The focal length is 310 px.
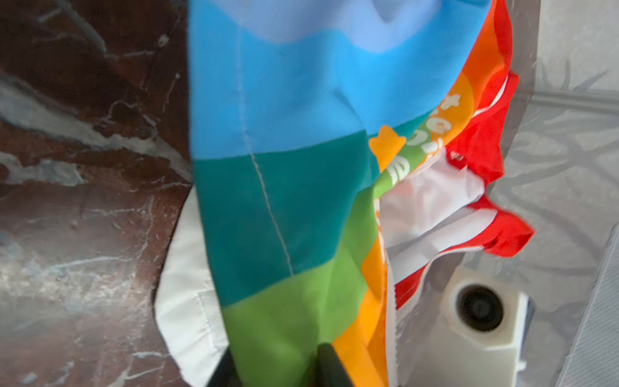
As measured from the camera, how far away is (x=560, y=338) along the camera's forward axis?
685 millimetres

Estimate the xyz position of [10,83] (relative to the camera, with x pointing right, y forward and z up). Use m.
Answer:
(-0.089, 0.083, 0.031)

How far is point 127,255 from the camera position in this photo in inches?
5.02

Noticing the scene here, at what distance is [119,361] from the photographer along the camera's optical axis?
0.14 metres

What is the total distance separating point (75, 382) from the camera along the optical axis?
127mm

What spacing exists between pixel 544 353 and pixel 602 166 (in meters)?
0.39

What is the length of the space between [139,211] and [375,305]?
4.05 inches

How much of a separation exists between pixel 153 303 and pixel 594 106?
95.2cm

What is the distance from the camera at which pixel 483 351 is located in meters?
0.17

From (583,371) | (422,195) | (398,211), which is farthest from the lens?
(583,371)

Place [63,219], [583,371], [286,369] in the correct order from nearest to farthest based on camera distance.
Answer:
[286,369], [63,219], [583,371]

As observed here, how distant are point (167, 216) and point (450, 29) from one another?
6.88 inches

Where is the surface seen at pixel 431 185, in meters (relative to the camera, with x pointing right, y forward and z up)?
(0.116, 0.316, 0.008)

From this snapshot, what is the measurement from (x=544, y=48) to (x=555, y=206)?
1.044 feet

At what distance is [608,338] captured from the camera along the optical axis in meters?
0.64

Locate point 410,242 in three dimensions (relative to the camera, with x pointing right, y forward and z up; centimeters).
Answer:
(8.6, 28.4, -4.0)

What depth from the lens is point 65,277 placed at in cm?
11.1

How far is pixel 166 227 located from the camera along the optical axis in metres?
0.14

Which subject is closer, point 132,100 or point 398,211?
point 132,100

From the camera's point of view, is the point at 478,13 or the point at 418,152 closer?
the point at 478,13

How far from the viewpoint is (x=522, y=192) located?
785 mm

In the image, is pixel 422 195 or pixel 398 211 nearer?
pixel 398 211

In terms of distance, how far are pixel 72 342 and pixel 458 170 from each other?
1.175 ft
